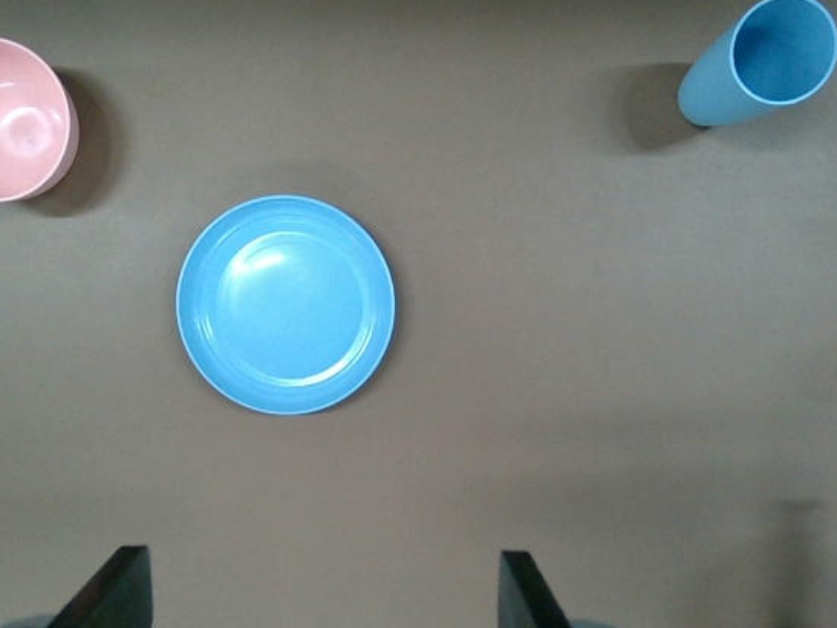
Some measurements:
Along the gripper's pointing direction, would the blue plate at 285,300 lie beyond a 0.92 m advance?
no

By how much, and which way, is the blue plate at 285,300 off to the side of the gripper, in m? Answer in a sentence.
The TCP must translate sideways to align with the blue plate at 285,300, by 0.064 m left.

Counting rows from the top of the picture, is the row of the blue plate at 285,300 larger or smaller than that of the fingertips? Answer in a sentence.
The row number is smaller for the blue plate at 285,300.

